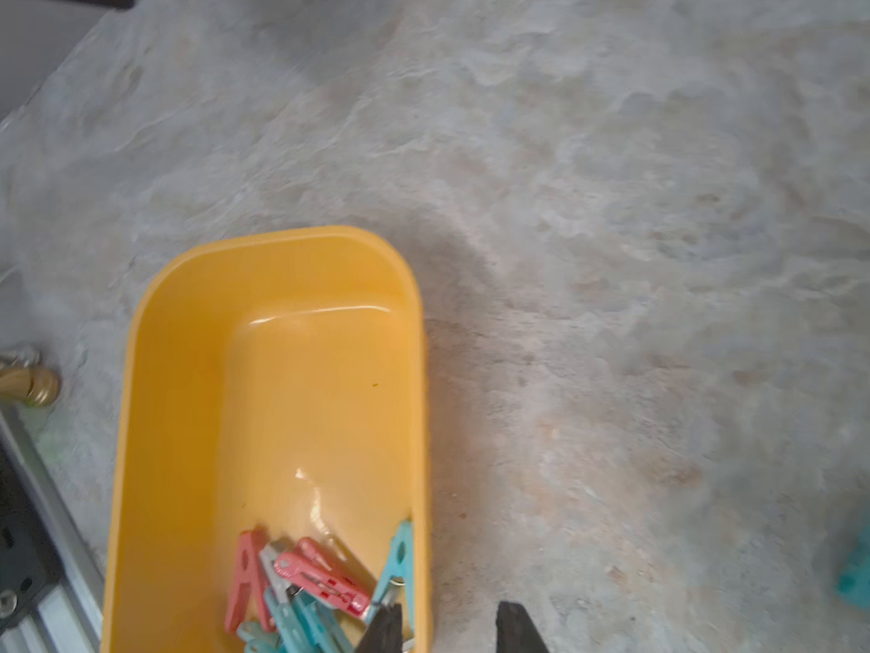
Operator: Would the gripper still be short of the brass fitting at <3, 381> after advancing 3 inches in the direction it points? Format: JSON
Robot: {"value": true}
Operator: how much to nudge the hand left or right for the brass fitting at <3, 381>
I need it in inches. Format: JSON Use signs: + is left.
Robot: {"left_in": 12.4}
